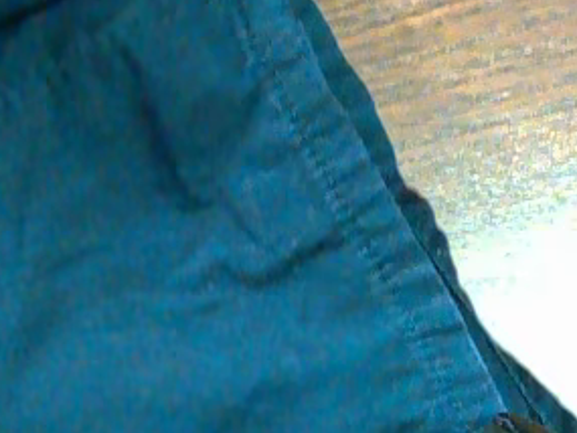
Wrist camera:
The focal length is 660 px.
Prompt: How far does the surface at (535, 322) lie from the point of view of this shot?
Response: About 7.5 inches.

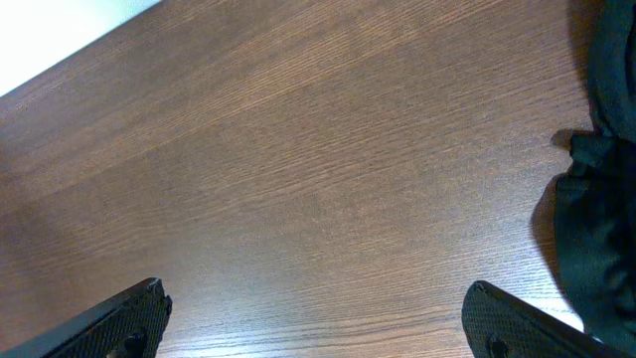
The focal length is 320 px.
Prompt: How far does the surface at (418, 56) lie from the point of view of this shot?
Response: About 11.5 inches.

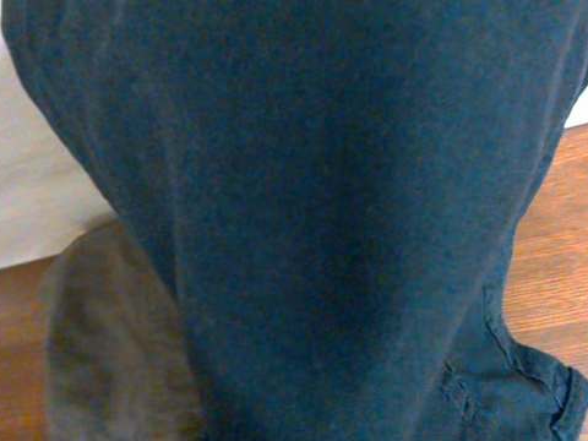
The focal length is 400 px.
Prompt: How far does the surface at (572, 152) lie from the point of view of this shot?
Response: About 12.4 inches.

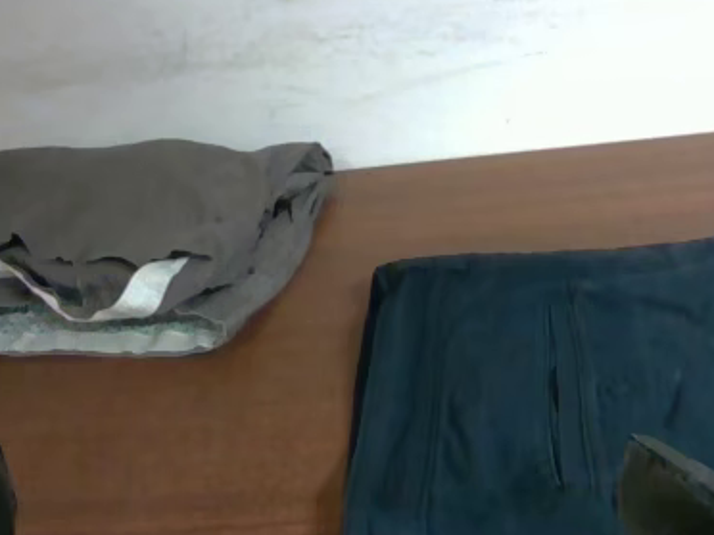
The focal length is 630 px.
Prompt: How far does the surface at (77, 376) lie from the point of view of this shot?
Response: About 15.4 inches.

